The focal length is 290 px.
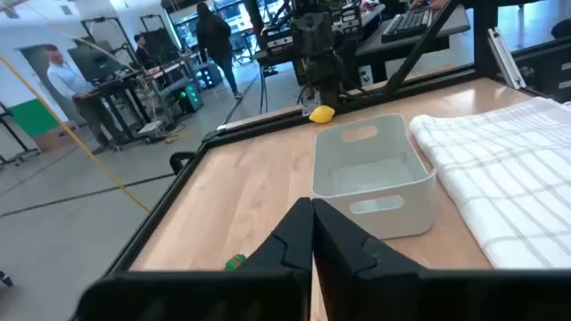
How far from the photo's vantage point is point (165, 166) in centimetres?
321.9

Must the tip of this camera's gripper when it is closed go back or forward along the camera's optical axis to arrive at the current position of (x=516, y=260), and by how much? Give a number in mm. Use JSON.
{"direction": "forward", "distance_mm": 157}

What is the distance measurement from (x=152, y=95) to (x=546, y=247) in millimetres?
4340

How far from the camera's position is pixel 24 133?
4.640 m

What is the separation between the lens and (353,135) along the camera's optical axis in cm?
53.1

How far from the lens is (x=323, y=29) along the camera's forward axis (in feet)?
1.716

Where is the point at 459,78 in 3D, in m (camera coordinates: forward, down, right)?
(0.681, -0.203, 0.408)

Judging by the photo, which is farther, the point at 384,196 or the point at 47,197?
the point at 47,197

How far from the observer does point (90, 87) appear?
12.050 feet

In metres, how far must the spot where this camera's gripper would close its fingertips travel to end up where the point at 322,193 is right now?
0.318

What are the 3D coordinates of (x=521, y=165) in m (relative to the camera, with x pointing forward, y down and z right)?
(0.362, 0.003, 0.296)

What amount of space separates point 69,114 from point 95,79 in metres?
0.888

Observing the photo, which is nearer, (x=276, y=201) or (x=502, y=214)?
(x=502, y=214)

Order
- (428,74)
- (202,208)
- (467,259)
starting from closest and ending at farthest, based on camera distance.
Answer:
(467,259)
(202,208)
(428,74)

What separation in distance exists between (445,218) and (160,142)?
4222 mm

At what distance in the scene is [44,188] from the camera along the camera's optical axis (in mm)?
3930

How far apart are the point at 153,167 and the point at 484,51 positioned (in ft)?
10.923

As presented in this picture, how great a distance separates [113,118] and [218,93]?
5.521 feet

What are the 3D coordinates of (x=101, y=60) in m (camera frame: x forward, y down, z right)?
(3.681, -1.328, -2.405)

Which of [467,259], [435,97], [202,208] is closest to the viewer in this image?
[467,259]

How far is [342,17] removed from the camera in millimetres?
533

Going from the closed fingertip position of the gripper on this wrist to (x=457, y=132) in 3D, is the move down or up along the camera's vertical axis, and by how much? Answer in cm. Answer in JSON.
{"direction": "up", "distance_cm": 7.1}

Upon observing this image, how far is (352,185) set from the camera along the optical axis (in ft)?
1.524

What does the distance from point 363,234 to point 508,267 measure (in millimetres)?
275

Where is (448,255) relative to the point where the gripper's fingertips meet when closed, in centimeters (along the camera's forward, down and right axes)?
(19.9, 8.0, 16.2)

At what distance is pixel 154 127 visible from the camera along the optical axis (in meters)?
3.930

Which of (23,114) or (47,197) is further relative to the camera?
(23,114)
